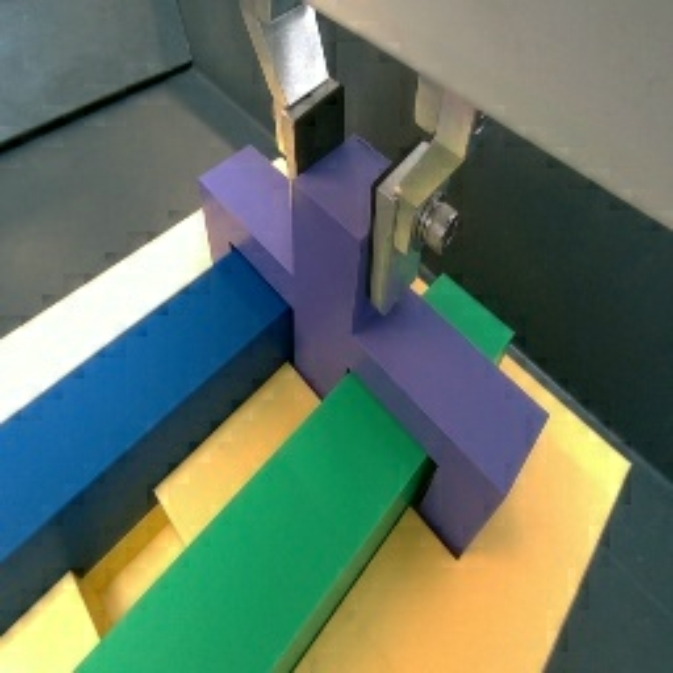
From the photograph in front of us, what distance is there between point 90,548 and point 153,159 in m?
0.28

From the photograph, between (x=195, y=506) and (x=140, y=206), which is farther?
(x=140, y=206)

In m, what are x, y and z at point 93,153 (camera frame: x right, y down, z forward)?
(-0.206, -0.120, 0.356)

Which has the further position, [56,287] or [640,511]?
[56,287]

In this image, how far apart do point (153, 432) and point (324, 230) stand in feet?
0.27

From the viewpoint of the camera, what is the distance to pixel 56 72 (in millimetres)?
370

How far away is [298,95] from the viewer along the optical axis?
0.415 ft

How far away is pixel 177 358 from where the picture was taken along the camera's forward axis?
0.16 m

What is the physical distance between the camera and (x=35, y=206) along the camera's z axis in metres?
0.32

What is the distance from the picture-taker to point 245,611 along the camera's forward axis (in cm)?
11.7

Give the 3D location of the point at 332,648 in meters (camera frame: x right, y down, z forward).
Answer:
(0.001, 0.079, 0.137)

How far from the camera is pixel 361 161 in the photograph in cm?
13.8

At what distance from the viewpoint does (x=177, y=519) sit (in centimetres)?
15.4

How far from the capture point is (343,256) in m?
0.13

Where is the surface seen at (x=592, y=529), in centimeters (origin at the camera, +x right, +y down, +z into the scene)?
(10.4, 5.7, 16.0)

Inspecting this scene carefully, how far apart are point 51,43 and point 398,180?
41.0cm

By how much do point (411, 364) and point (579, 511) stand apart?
0.09 meters

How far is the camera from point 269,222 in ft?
0.56

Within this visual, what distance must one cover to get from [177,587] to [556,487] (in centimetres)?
14.7

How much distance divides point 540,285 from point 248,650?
0.23 metres

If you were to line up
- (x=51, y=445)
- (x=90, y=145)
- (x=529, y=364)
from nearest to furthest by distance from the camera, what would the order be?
(x=51, y=445) → (x=529, y=364) → (x=90, y=145)

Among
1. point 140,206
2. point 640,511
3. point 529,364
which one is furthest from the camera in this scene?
point 140,206

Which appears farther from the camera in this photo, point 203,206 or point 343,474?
point 203,206
